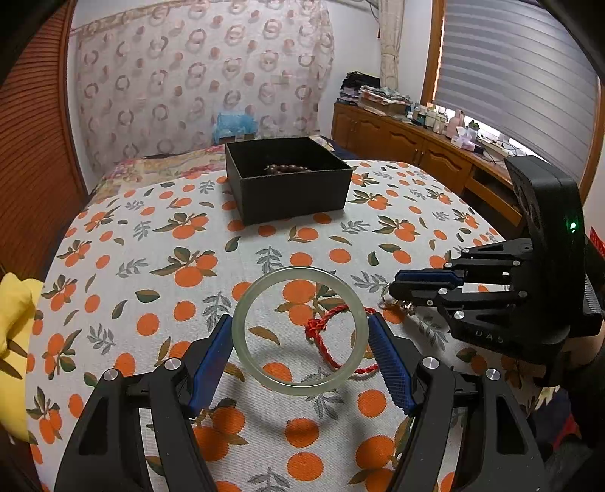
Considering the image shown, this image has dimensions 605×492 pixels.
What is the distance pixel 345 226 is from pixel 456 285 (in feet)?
0.467

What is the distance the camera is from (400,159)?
1471mm

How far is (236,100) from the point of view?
1.620 m

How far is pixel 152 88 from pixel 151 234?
1.952 m

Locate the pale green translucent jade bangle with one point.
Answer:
(300, 331)

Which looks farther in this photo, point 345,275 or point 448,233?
point 448,233

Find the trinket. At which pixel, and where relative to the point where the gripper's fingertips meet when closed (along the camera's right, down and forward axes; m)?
(395,303), offset (0.083, 0.006, 0.061)

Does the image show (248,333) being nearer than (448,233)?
Yes

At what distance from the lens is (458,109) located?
3.571 ft

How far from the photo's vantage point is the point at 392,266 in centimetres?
22.4

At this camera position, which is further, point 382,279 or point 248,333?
point 382,279

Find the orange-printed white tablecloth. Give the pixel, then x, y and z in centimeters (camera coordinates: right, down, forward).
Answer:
(151, 246), at (-16.0, -1.2, 21.1)

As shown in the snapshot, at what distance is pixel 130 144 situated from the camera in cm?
141.2

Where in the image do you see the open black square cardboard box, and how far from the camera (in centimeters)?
(291, 193), 23.9 centimeters

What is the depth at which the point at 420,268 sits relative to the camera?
225mm

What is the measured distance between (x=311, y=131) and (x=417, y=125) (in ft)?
3.320

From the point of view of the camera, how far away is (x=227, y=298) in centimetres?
18.0

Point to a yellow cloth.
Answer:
[15, 326]

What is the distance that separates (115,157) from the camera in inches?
55.33

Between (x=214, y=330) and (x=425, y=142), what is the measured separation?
5.311 ft

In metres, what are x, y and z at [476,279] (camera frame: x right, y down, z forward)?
(0.146, 0.019, 0.155)

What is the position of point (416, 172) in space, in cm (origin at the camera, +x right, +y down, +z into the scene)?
(24.5, -18.1, 43.2)
